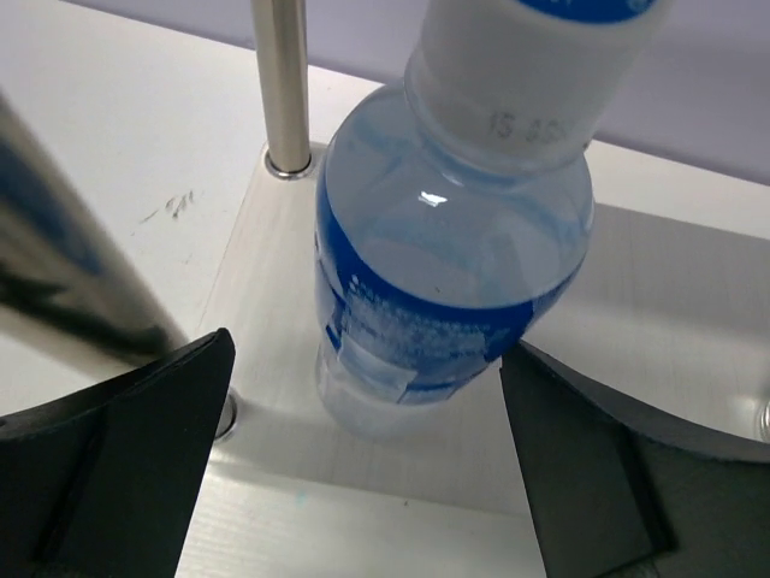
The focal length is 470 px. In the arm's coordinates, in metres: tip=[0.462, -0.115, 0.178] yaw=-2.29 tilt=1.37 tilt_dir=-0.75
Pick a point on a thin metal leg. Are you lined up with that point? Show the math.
Thin metal leg: at (279, 84)
Going straight down, the gripper lands at: (342, 414)
Offset right in the image ~ -0.045 m
Offset up in the image ~ 0.147 m
Image right, in the arm's axes = (cos(yaw), sin(yaw)) = (cos(-2.29), sin(-2.29)) = (-0.659, -0.752)
Image up, in the arm's axes = (-sin(yaw), cos(yaw)) = (0.752, -0.659)
Move = offset right * image right + offset up * image up = -0.045 * (-0.659, -0.752) + 0.147 * (0.752, -0.659) = (0.140, -0.063) m
Target = tip + move = (0.462, -0.115) + (0.140, -0.063) = (0.602, -0.178) m
Distance to move = sqrt(0.140**2 + (-0.063)**2) = 0.154 m
Lined up (within 0.02 m)? 0.154 >= 0.02, so no
